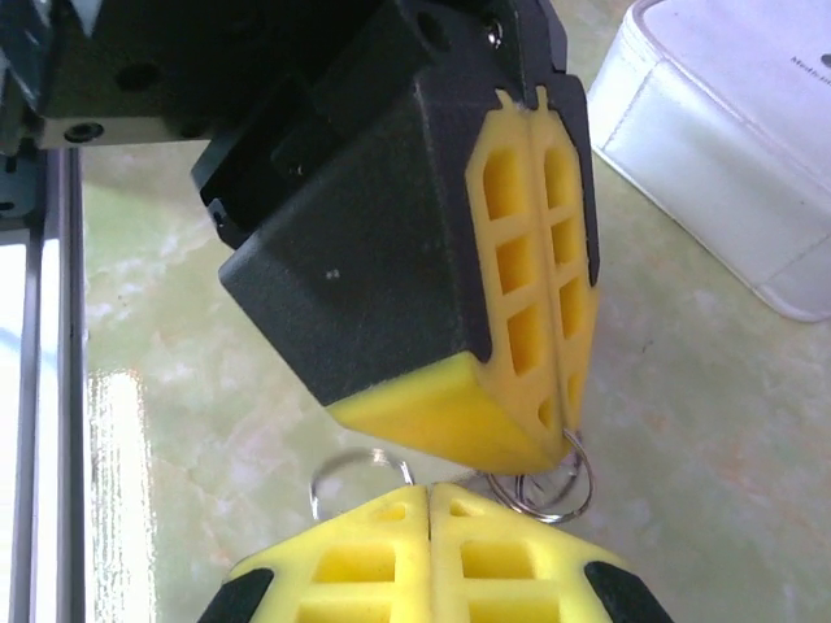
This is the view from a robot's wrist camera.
vertical aim offset for the white case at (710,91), gripper frame:
up 66 mm
hand lateral shift for the white case:
right 188 mm
depth reading for the white case:
326 mm
